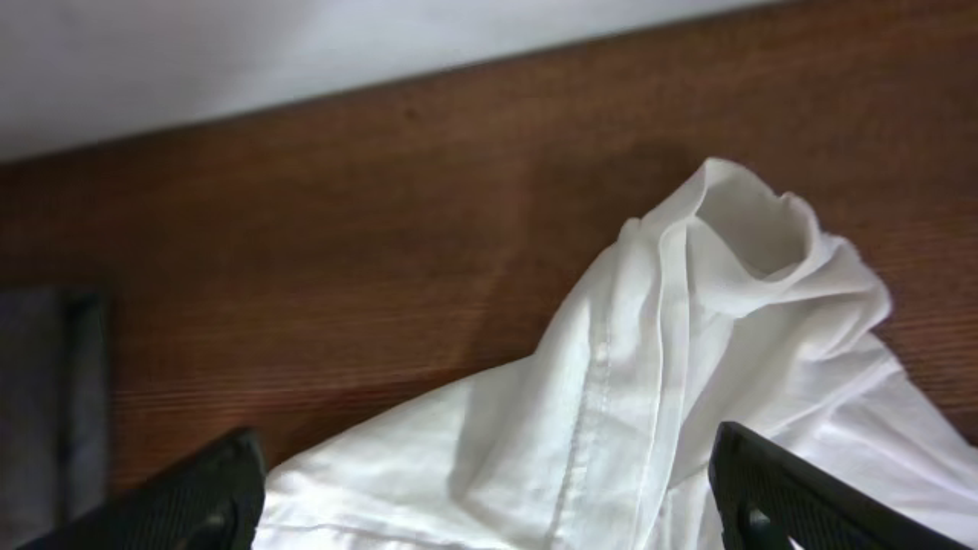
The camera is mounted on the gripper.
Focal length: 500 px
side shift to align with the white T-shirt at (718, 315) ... Right by 0.074 m.
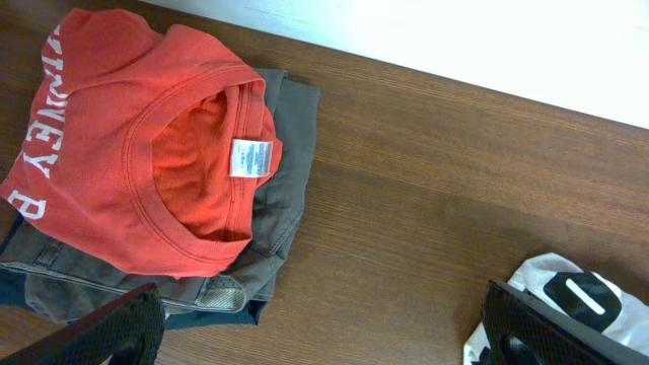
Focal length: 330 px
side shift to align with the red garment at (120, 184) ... Left by 0.175 m.
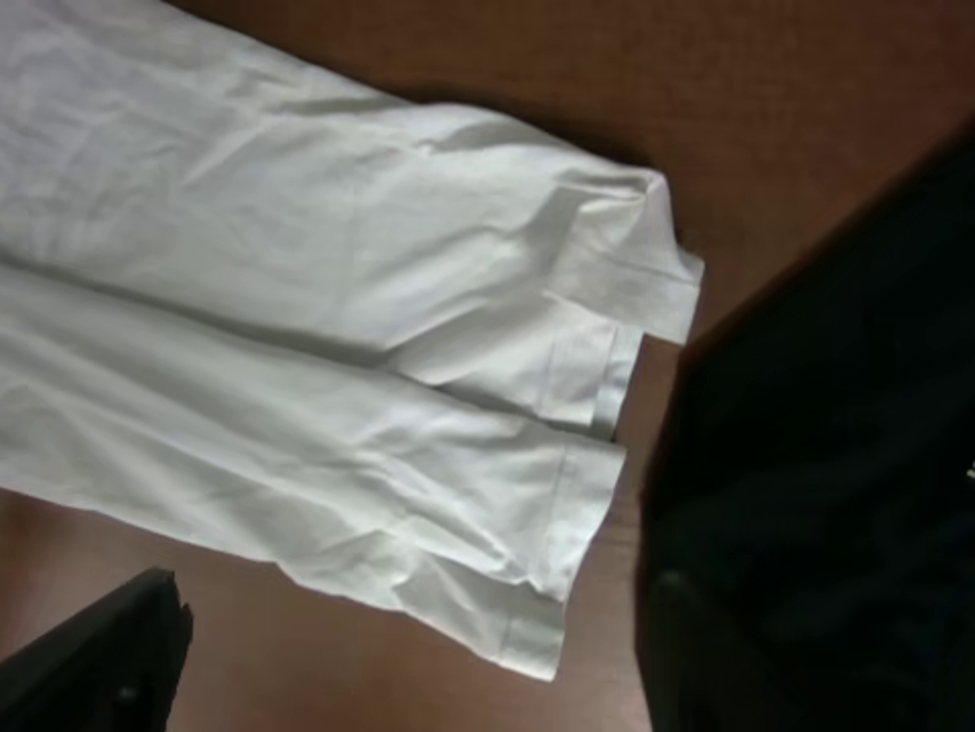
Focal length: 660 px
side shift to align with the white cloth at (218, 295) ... Left by 0.098 m.
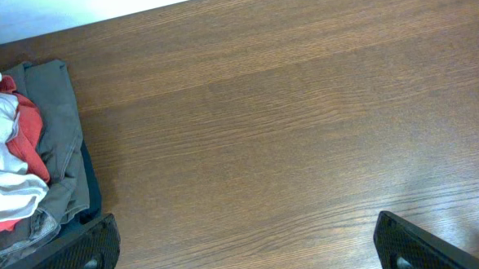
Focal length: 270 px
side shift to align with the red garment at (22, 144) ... Left by 0.283 m.
